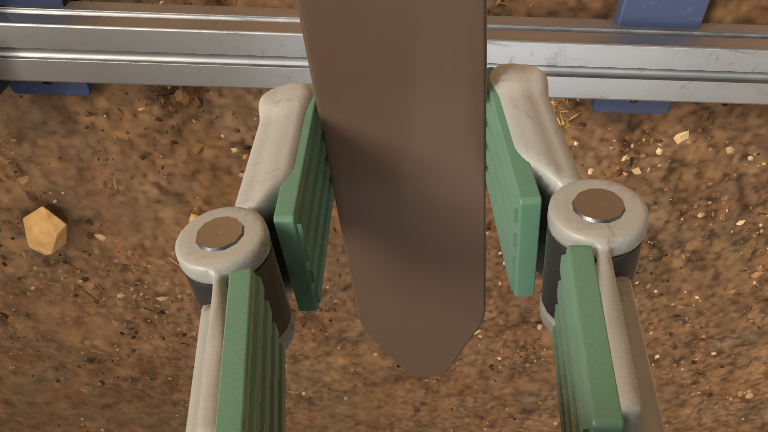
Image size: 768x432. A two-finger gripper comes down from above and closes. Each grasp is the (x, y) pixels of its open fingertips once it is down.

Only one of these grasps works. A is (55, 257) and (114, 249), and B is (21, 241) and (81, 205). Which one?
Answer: B

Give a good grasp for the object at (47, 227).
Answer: [[14, 207], [82, 238]]

